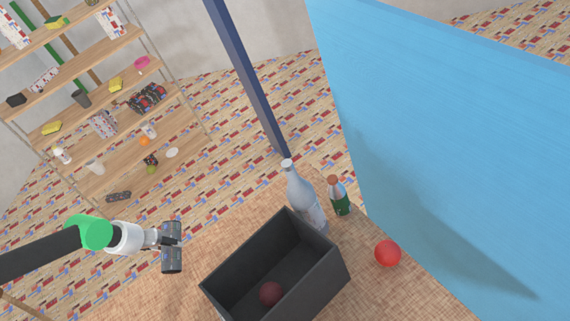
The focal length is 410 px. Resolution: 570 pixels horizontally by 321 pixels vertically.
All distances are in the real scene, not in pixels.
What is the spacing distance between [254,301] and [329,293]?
0.719 ft

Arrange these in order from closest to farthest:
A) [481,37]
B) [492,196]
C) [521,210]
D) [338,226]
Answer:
[481,37]
[521,210]
[492,196]
[338,226]

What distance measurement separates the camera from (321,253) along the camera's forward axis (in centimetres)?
113.3

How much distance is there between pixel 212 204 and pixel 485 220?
1.78 m

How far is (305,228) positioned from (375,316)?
0.28m

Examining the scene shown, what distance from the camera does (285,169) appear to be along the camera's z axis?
102.0cm

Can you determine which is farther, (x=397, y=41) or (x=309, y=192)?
(x=309, y=192)

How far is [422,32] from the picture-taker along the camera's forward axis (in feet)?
2.60

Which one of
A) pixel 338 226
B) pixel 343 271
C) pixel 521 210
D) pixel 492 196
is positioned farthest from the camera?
pixel 338 226

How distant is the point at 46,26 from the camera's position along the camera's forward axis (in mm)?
2105

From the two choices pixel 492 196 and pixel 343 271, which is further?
pixel 343 271

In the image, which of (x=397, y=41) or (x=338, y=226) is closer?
(x=397, y=41)

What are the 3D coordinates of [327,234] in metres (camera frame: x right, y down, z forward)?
(0.124, 0.215, 1.207)

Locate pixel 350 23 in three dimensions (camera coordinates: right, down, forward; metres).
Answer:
(0.158, -0.331, 1.000)

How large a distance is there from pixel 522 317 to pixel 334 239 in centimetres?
56.1

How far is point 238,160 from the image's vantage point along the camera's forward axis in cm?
270.4

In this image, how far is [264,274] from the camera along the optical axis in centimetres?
116.8

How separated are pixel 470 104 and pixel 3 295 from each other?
2.16 metres

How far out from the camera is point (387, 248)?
104.7 centimetres

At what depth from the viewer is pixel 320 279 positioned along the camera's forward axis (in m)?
0.99

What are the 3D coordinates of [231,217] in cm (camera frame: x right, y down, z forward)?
(-17.6, 18.8, 136.4)

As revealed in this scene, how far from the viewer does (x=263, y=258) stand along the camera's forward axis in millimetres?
1136

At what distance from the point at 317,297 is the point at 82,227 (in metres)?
0.56
